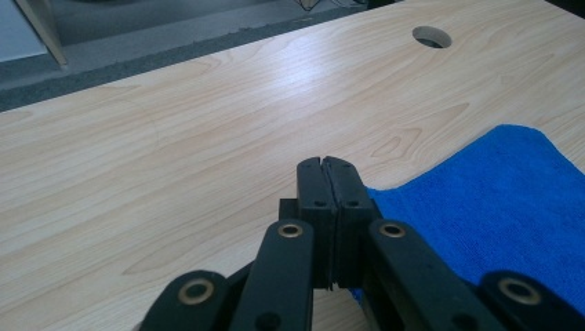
<question>Can you tell if pixel column 523, row 240 is closer to the camera than pixel column 494, row 124?</question>
<answer>Yes.</answer>
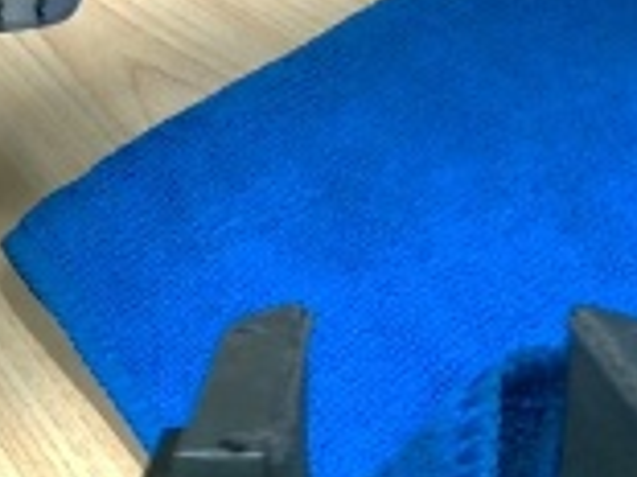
<question>Can you tell if pixel column 186, row 314 is closer to the camera than pixel column 10, row 182?</question>
<answer>Yes.</answer>
